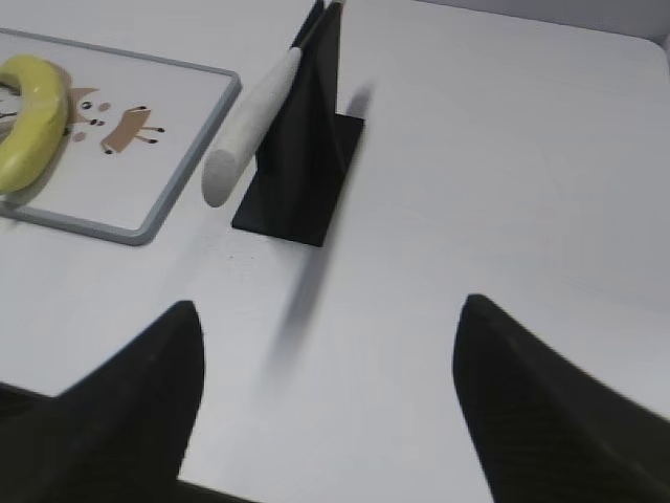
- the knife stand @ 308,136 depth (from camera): 399 millimetres
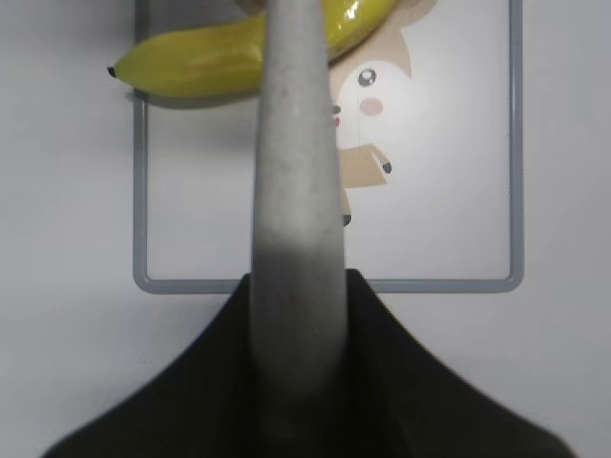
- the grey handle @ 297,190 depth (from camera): 89 millimetres
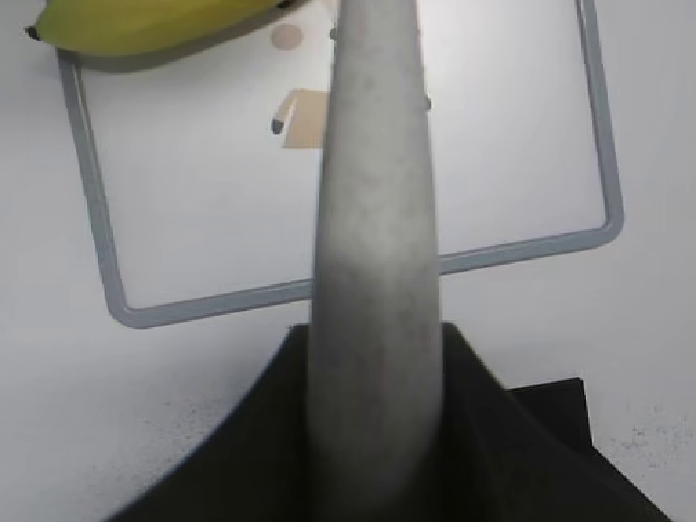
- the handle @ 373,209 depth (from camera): 90 millimetres
